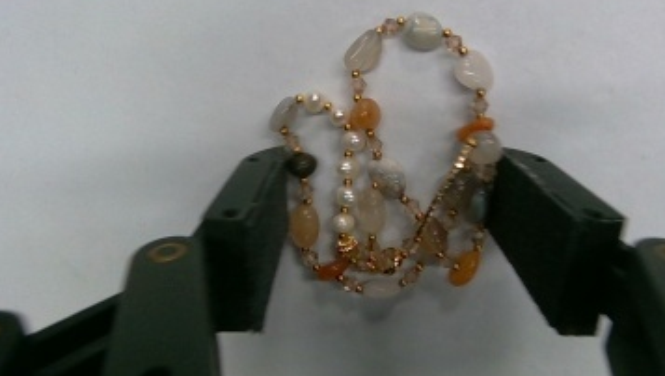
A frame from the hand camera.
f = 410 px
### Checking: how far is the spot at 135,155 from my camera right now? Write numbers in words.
Four inches

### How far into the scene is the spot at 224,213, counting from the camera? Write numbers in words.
Three inches

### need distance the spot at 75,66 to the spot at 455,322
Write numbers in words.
Five inches

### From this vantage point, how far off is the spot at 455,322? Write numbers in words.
Four inches

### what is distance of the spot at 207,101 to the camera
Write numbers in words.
Four inches

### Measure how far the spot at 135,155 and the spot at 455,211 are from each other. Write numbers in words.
Three inches

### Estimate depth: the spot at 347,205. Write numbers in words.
Four inches

